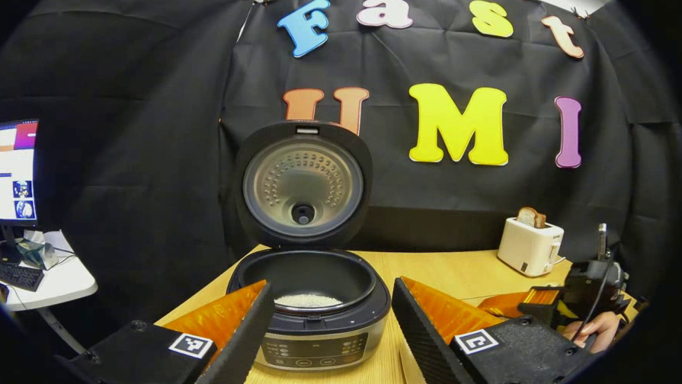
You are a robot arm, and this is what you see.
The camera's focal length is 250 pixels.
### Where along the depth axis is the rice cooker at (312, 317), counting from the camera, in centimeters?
The depth is 21.9 centimeters.

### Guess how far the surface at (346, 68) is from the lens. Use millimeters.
The surface at (346, 68) sits about 790 millimeters away.

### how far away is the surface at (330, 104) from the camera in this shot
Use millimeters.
Somewhere near 816 millimeters.

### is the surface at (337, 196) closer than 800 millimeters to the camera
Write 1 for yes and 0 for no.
1

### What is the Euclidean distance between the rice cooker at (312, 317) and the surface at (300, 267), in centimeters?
roughly 18.5 centimeters

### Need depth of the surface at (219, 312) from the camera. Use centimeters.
I'd estimate 9.9 centimeters.

